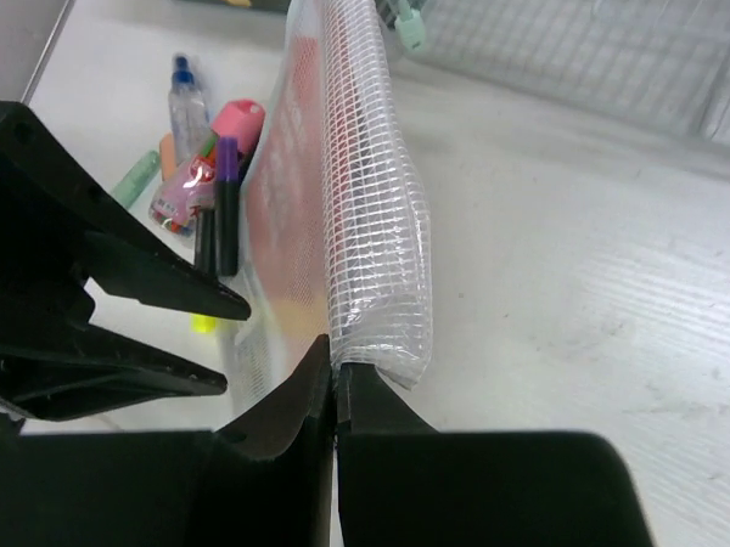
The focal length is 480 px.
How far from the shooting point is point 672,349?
262 mm

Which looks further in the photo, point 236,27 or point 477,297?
point 236,27

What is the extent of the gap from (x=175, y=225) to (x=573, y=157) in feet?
1.015

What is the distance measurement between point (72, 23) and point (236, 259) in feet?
1.712

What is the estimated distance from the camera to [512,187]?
32.1 cm

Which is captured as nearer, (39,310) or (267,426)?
(267,426)

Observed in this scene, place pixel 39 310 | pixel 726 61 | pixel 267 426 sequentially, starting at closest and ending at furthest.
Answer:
pixel 267 426 → pixel 39 310 → pixel 726 61

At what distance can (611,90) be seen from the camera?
0.307 m

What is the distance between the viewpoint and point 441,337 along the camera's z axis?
0.321 m

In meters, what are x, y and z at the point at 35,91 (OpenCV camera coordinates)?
(-0.445, -0.246, 0.641)

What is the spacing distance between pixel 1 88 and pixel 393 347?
2.833ft

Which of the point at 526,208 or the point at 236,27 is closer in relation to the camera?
the point at 526,208

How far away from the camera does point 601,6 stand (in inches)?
12.66

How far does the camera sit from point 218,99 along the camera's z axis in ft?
1.546

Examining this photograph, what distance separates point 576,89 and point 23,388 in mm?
345

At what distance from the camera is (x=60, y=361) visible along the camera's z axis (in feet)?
0.601

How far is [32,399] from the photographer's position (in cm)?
19.1

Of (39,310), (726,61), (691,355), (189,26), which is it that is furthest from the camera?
(189,26)

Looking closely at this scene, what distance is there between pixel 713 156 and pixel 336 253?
257mm

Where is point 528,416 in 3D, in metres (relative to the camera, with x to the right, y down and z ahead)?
(0.098, 0.086, 0.287)

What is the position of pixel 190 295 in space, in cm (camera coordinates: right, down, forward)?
(-8.2, 1.1, 22.5)

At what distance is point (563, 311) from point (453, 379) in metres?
0.081

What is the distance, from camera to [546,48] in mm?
332
